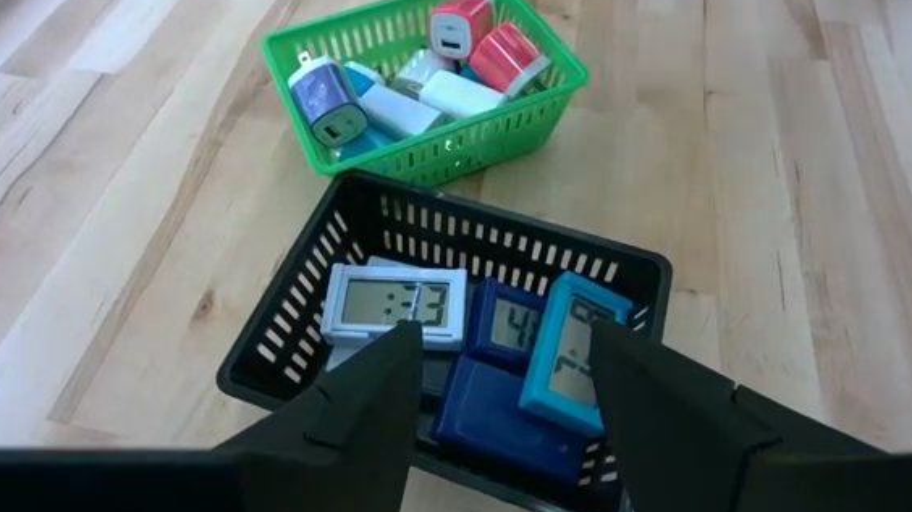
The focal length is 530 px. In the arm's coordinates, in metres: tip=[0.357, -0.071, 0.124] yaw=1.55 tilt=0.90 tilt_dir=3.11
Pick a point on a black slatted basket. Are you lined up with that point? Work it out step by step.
Black slatted basket: at (290, 327)
Spot straight below the gripper: (486, 444)
Gap right in the image ~ -0.083 m
Gap up in the image ~ 0.046 m
Image right, in the arm's axes = (cos(yaw), sin(yaw)) = (cos(1.55), sin(1.55)) = (0.021, 1.000)
Image up, in the arm's axes = (-sin(yaw), cos(yaw)) = (-1.000, 0.021)
Move = gap right * image right + gap up * image up = -0.083 * (0.021, 1.000) + 0.046 * (-1.000, 0.021) = (-0.048, -0.082) m
New position = tip + move = (0.357, -0.071) + (-0.048, -0.082) = (0.309, -0.153) m
Distance to move = sqrt((-0.048)**2 + (-0.082)**2) = 0.095 m
Lined up (within 0.02 m)? 0.095 >= 0.02, so no
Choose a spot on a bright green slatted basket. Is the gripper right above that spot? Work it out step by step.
Bright green slatted basket: at (542, 110)
Spot straight below the gripper: (486, 444)
Gap right in the image ~ 0.034 m
Gap up in the image ~ 0.171 m
Image right, in the arm's axes = (cos(yaw), sin(yaw)) = (cos(1.55), sin(1.55)) = (0.021, 1.000)
Image up, in the arm's axes = (-sin(yaw), cos(yaw)) = (-1.000, 0.021)
Move = gap right * image right + gap up * image up = 0.034 * (0.021, 1.000) + 0.171 * (-1.000, 0.021) = (-0.170, 0.038) m
New position = tip + move = (0.357, -0.071) + (-0.170, 0.038) = (0.187, -0.033) m
Distance to move = sqrt((-0.170)**2 + 0.038**2) = 0.174 m
Lined up (within 0.02 m)? 0.174 >= 0.02, so no
